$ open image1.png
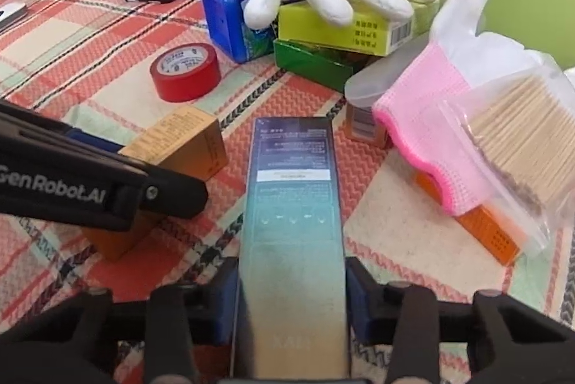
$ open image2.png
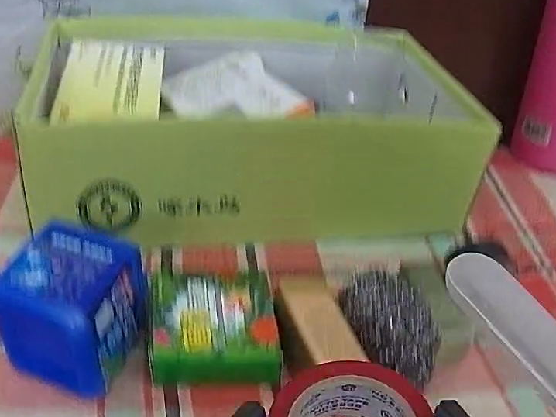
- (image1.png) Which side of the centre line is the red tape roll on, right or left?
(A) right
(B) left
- (B) left
